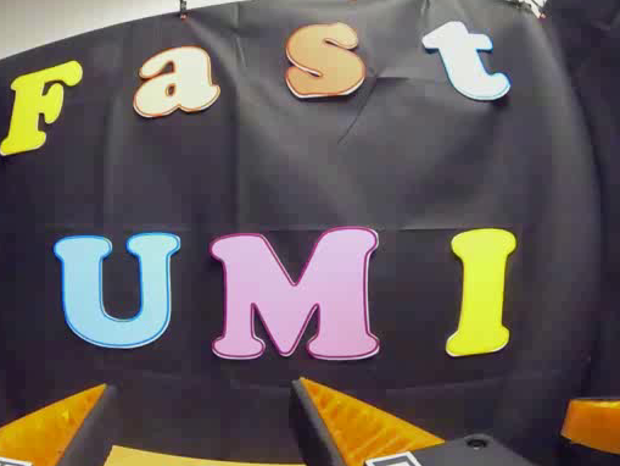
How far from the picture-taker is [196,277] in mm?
840

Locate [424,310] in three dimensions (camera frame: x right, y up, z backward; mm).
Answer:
(251, -183, -798)

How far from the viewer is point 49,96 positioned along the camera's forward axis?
35.99 inches

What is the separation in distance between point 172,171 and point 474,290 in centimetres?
76.2

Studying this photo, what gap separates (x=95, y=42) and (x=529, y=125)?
1.257 metres

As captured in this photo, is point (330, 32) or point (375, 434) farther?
point (330, 32)

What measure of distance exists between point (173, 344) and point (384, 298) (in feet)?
1.586

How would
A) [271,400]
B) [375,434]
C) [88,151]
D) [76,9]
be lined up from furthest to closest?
[76,9] > [88,151] > [271,400] > [375,434]

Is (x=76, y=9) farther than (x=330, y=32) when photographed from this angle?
Yes

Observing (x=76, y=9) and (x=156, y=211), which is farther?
(x=76, y=9)

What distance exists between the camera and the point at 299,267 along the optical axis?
0.821m

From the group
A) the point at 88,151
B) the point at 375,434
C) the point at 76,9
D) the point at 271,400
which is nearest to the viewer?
the point at 375,434

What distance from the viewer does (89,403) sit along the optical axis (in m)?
0.111

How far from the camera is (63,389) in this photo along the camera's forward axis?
819mm

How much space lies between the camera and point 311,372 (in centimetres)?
79.8

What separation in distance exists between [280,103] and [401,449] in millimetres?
890

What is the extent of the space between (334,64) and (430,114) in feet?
0.879

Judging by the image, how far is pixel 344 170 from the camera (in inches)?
33.14

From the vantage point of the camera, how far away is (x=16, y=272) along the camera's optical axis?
854 mm

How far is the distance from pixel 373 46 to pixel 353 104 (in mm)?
203

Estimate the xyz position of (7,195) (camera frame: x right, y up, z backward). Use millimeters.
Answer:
(-867, 121, -880)

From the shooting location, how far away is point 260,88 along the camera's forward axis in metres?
0.886

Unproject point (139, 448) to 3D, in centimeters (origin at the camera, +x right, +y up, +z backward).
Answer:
(-39.3, -64.5, -79.6)
